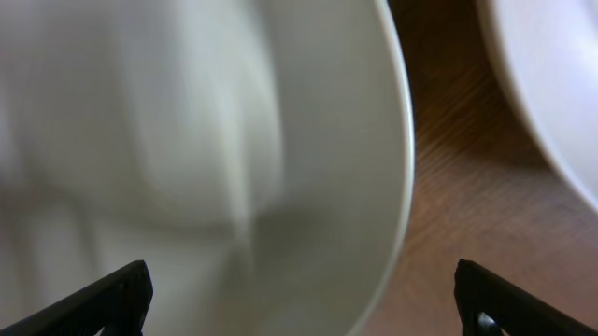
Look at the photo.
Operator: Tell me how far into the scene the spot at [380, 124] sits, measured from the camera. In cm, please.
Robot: 11.8 cm.
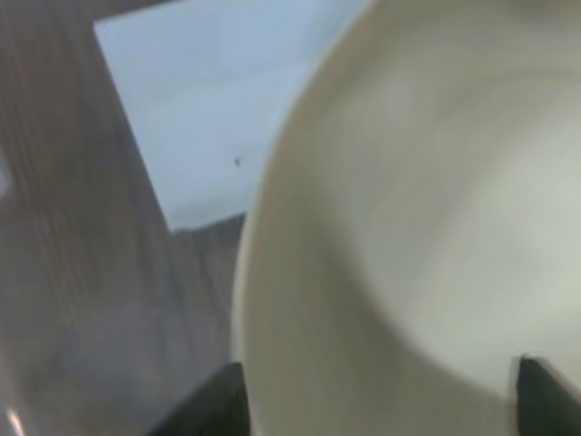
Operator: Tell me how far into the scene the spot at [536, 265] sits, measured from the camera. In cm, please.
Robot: 20.8 cm.
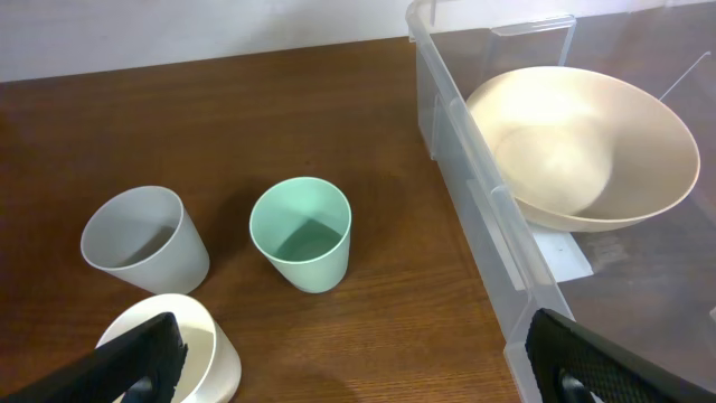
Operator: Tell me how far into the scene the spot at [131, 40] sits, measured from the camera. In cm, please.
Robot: 52.6 cm.
